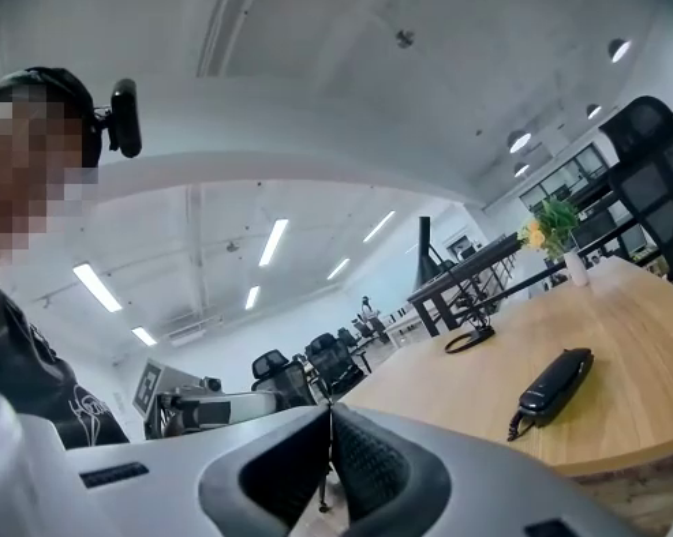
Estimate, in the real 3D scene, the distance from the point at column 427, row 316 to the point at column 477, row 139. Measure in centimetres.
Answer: 450.1
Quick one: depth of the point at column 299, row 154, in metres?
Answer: 1.312
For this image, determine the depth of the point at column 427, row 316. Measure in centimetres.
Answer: 126.4
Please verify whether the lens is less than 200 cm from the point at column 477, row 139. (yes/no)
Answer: No.
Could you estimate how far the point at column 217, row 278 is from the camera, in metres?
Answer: 4.172
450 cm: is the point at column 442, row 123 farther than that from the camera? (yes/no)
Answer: No.
